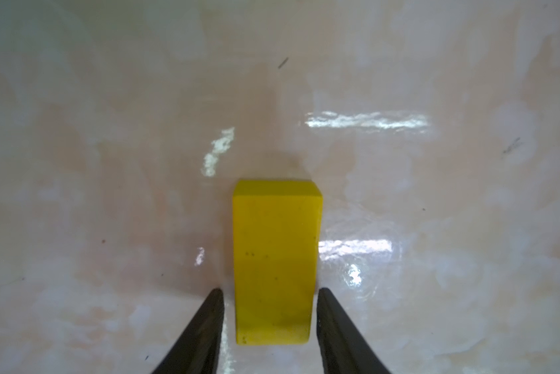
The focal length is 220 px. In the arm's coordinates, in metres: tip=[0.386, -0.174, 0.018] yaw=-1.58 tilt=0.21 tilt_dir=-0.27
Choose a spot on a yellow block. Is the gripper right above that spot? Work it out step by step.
Yellow block: pixel (277, 264)
Spot straight below the gripper: (272, 298)
Offset right in the image ≈ 0.001 m
Offset up in the image ≈ 0.025 m
Image right, in the arm's axes = (cos(yaw), sin(yaw)) = (cos(-1.58), sin(-1.58)) = (-0.009, -1.000)
Image up, in the arm's axes = (-sin(yaw), cos(yaw)) = (1.000, -0.009)
Move = offset right · image right + offset up · image up = 0.001 · (-0.009, -1.000) + 0.025 · (1.000, -0.009) = (0.025, -0.001) m
Goal = tip + move = (0.386, -0.174) + (0.025, -0.001) = (0.411, -0.175) m
Distance to move = √(0.025² + (-0.001)²) = 0.025 m
Lined up (within 0.02 m)? 0.025 ≥ 0.02, so no
